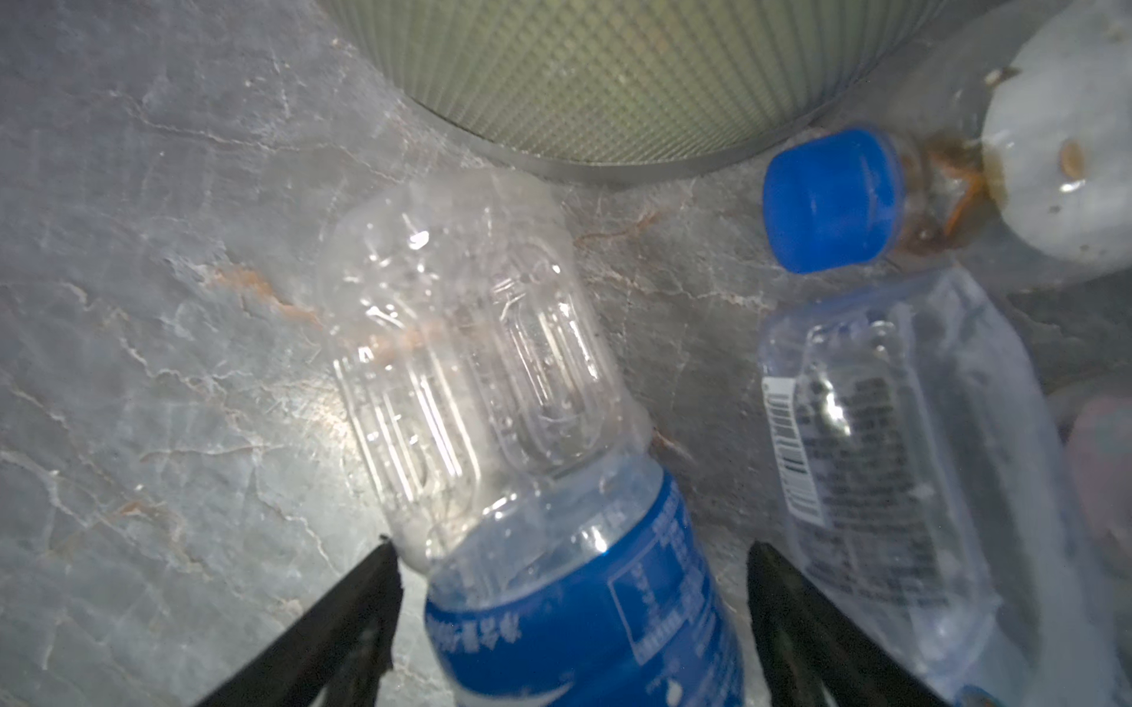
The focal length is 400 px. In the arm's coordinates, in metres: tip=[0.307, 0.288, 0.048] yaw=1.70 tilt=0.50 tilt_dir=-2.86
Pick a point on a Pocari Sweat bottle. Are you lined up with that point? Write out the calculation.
Pocari Sweat bottle: at (591, 516)
Where the gripper would land: (567, 566)
Gap right in the image ≈ 0.007 m
Gap up in the image ≈ 0.019 m
Image right, in the arm's axes = (cos(yaw), sin(yaw)) = (cos(1.70), sin(1.70)) = (-0.129, 0.992)
Image up, in the arm's axes = (-sin(yaw), cos(yaw)) = (-0.992, -0.129)
Move = gap right × image right + gap up × image up = 0.007 × (-0.129, 0.992) + 0.019 × (-0.992, -0.129) = (-0.020, 0.004) m
Target = tip + move = (0.307, 0.288) + (-0.020, 0.004) = (0.287, 0.292) m
Length of the move = √((-0.020)² + 0.004²) = 0.02040 m
Lined up (within 0.02 m)? 0.02040 ≥ 0.02, so no
